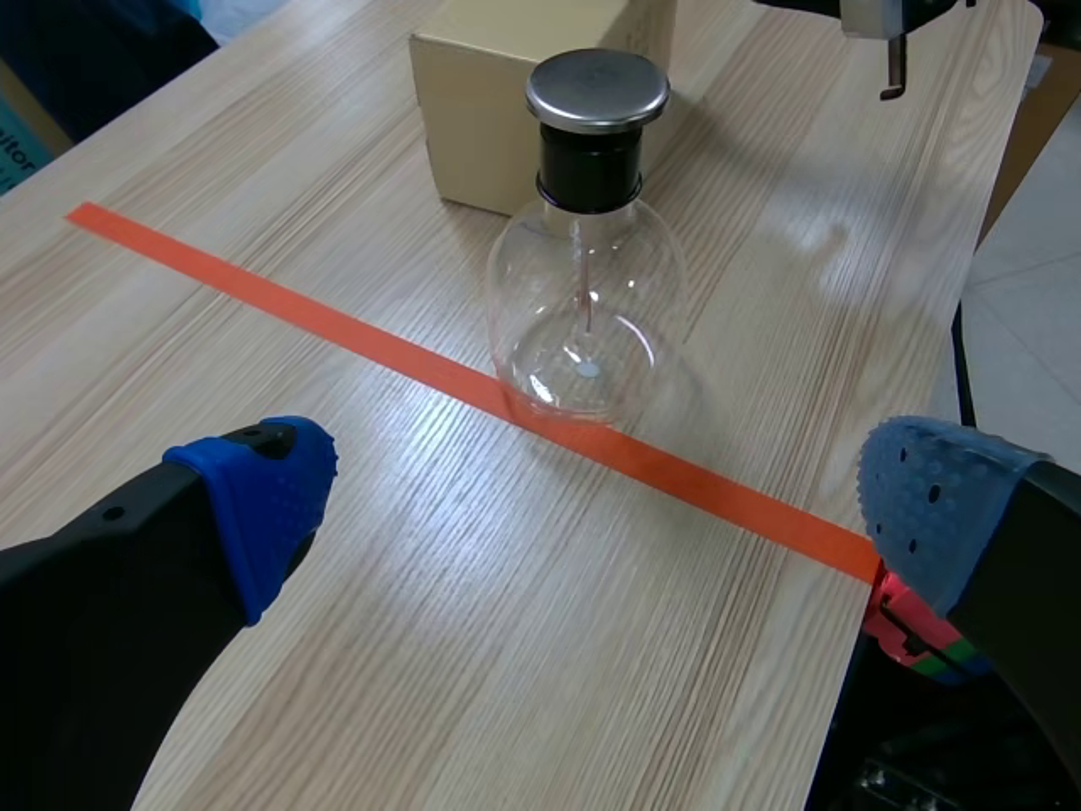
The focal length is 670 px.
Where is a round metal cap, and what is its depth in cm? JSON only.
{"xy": [595, 92], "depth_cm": 21.7}
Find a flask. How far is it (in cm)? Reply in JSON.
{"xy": [586, 308], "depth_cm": 28.0}
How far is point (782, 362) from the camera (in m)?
0.339
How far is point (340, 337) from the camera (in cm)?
36.3
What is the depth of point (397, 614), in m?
0.279
